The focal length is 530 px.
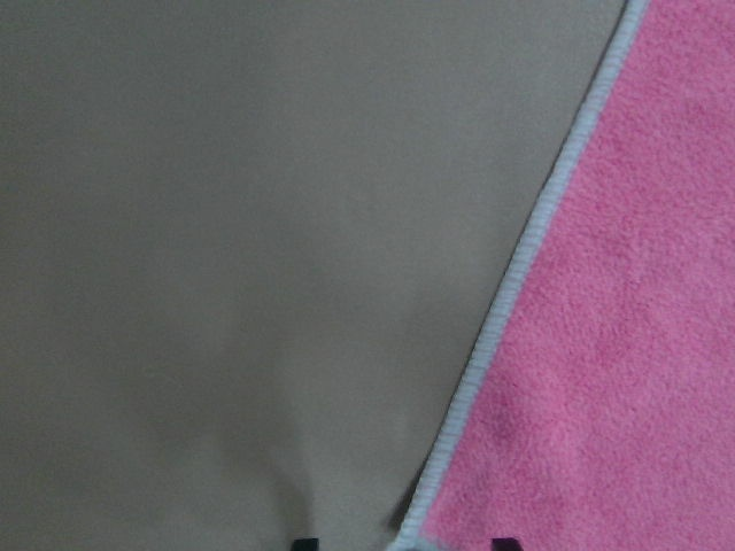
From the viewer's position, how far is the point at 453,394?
172mm

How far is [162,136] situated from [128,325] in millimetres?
57

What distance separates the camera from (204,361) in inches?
6.36

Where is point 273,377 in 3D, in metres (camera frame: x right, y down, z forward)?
(-0.029, 0.031, 0.164)

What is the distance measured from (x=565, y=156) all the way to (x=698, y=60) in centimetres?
5.8

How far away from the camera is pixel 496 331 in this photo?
0.569 feet

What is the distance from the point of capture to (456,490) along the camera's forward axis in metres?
0.17

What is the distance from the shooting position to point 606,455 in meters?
0.18

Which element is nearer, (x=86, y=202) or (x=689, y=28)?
(x=86, y=202)

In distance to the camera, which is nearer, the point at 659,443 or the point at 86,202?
the point at 86,202

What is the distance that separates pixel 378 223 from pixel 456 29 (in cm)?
6.6

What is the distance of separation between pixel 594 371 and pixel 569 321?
0.73 inches

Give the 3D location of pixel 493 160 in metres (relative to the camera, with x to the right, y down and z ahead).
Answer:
(0.040, -0.038, 0.170)

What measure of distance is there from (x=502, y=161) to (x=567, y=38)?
0.05 metres

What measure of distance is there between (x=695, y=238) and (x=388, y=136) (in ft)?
0.35

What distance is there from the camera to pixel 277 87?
0.531 feet

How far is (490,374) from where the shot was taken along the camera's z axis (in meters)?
0.17

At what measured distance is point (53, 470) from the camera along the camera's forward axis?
15.7 cm

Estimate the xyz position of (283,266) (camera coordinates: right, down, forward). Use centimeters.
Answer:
(-2.6, -0.3, 16.4)

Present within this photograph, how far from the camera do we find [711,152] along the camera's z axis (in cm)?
17.7
